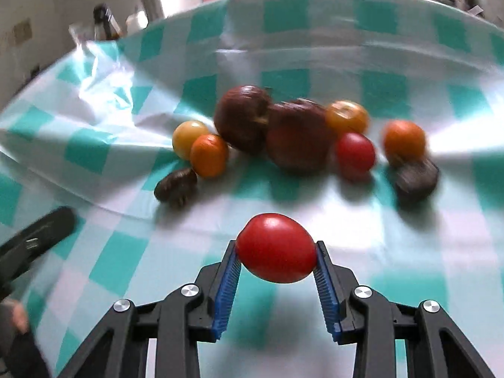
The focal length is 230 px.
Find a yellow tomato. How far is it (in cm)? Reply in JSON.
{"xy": [188, 137], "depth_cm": 21.1}
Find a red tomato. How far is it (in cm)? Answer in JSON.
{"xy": [275, 248], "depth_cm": 10.0}
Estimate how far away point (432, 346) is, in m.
0.045
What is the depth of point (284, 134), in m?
0.169
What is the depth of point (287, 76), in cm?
23.3
